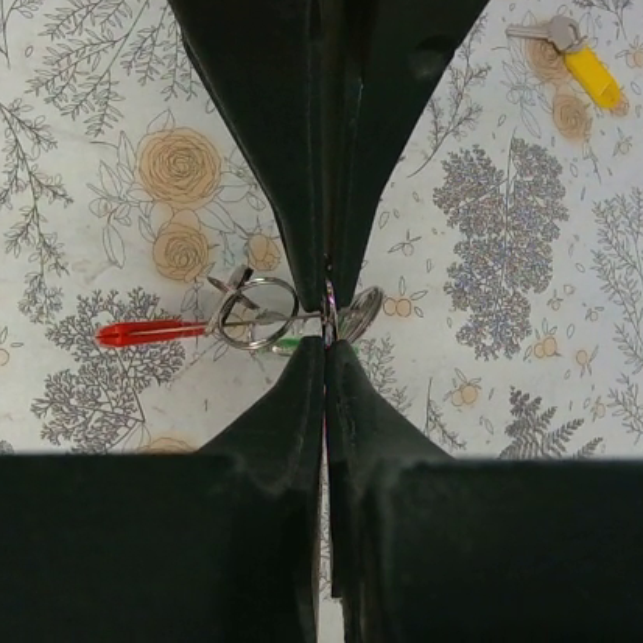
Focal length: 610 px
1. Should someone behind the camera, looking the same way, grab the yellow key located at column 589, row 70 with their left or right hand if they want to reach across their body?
left
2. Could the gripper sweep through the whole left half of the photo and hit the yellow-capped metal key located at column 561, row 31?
no
